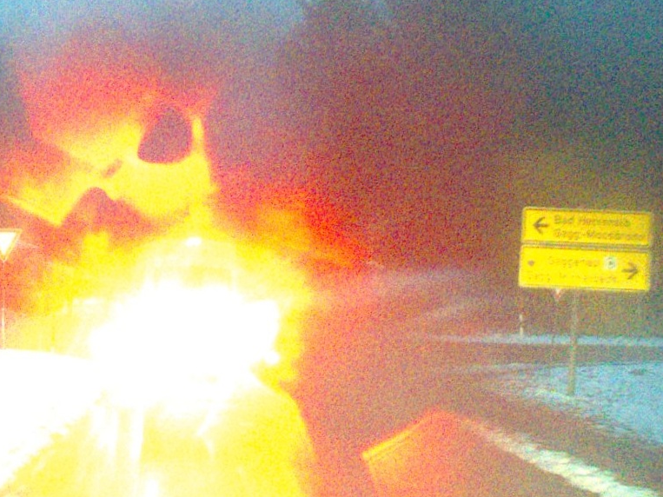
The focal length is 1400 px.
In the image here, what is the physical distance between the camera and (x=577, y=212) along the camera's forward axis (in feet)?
81.9

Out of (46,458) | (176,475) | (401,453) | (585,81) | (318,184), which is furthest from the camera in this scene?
(318,184)

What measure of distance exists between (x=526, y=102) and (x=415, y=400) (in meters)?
5.30

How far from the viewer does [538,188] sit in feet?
82.2

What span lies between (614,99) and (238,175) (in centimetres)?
4824

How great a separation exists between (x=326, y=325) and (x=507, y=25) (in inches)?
1285

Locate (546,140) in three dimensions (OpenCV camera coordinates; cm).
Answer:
(373, -179, 2497)

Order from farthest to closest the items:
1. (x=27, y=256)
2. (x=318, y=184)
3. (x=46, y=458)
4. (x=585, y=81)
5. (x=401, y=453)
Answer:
1. (x=318, y=184)
2. (x=27, y=256)
3. (x=585, y=81)
4. (x=401, y=453)
5. (x=46, y=458)

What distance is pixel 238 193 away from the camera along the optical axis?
236ft

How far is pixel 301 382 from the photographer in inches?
618

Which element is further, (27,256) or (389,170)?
(389,170)

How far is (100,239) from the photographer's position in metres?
33.1

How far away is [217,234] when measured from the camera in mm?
28128

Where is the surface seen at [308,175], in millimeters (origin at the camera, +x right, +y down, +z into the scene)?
(-1128, -3361, 68121)

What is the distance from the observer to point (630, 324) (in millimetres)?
24784

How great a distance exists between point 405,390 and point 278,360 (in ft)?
35.0

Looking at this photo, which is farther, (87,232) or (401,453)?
(87,232)

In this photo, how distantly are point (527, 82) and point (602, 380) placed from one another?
24.6 feet

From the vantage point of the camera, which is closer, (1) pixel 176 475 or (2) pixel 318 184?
(1) pixel 176 475

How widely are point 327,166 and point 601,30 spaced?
43307 mm

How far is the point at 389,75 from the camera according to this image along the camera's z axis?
231 feet

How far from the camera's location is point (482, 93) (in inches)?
988

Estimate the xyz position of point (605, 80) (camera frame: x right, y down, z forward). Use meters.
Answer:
(4.69, -2.74, 24.83)
